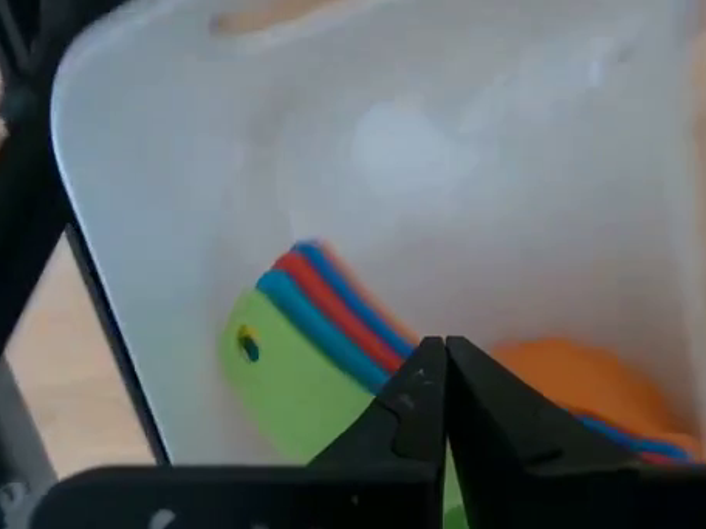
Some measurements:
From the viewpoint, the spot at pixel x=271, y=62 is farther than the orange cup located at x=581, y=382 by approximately 3.3cm.
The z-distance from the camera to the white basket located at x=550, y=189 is 16.1cm.
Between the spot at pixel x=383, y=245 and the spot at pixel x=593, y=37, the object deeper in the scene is the spot at pixel x=383, y=245.
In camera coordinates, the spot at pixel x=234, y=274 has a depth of 21.7cm.
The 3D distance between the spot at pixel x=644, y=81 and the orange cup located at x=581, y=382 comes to 9.7cm.
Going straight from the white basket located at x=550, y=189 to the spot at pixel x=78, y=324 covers 26.3cm.
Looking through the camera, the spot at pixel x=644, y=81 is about 14.1cm away.
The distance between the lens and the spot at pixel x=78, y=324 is 29.5cm.
